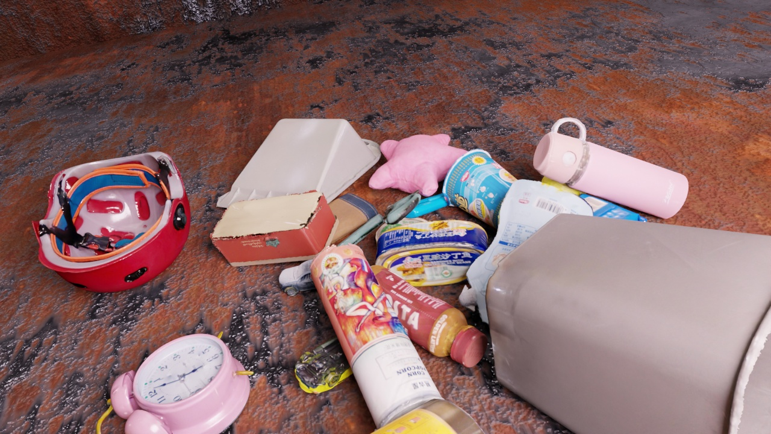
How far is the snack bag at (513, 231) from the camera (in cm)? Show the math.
Edge pixels: (570, 189), (460, 301)
Actual span parallel to the image plane ≈ 18.7 cm
Apparent span = √((570 - 460)² + (301 - 189)²) = 157 px
Focal length ≈ 550 px
Depth = focal length × actual span / apparent span = 550 × 18.7 / 157 = 65.5 cm
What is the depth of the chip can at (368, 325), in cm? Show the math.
Edge pixels: (330, 246), (407, 413)
Actual span parallel to the image plane ≈ 19.4 cm
Apparent span = √((407 - 330)² + (413 - 246)²) = 184 px
Depth = focal length × actual span / apparent span = 550 × 19.4 / 184 = 58.0 cm
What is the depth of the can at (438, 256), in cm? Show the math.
Edge pixels: (376, 242), (487, 246)
Actual span parallel to the image plane ≈ 14.4 cm
Apparent span = √((487 - 376)² + (246 - 242)²) = 111 px
Depth = focal length × actual span / apparent span = 550 × 14.4 / 111 = 71.4 cm
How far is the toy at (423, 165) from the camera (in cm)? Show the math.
Edge pixels: (380, 151), (466, 151)
Actual span parallel to the image plane ≈ 14.3 cm
Apparent span = 466 - 380 = 86 px
Depth = focal length × actual span / apparent span = 550 × 14.3 / 86 = 91.5 cm
